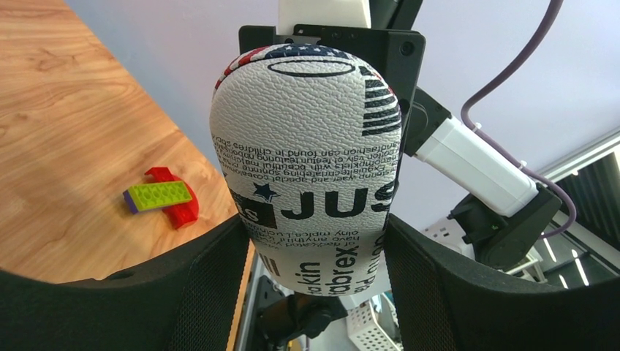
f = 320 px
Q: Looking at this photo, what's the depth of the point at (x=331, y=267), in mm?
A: It's 143mm away.
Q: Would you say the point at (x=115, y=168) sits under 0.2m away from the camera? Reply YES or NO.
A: NO
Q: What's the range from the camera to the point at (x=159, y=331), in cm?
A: I'd say 6.5cm.
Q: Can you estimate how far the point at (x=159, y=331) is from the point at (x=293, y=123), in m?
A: Straight line: 0.058m.
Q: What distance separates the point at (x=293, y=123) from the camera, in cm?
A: Roughly 8.7cm from the viewpoint.
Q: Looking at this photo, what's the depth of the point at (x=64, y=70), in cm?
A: Approximately 43.7cm.
